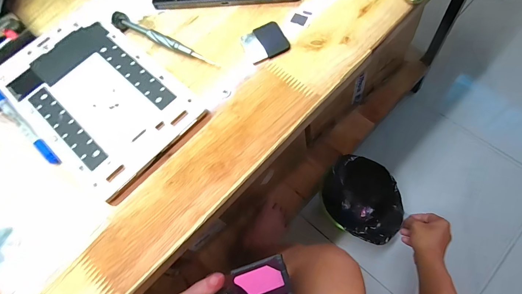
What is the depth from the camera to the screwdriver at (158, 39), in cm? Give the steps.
Opposite edges: (113, 13), (217, 66)
True size across the line of sight ≈ 11.7 cm
Size in pixels = √((217 - 113)² + (66 - 13)²) = 117 px
Focal length ≈ 290 px
Distance = focal length · true size / size in pixels = 290 · 11.7 / 117 = 29.0 cm
